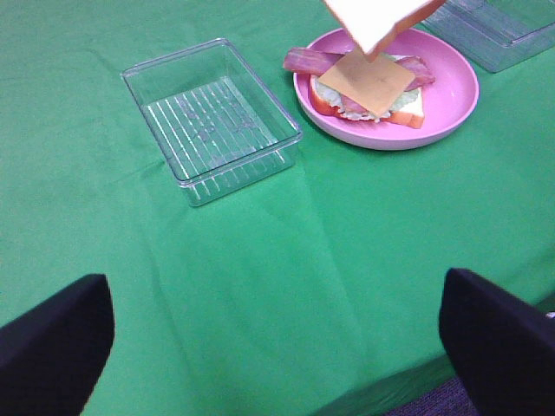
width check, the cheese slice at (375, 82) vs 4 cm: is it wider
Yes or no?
yes
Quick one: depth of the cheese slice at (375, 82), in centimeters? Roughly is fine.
48
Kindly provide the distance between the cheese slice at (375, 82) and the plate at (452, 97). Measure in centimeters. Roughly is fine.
10
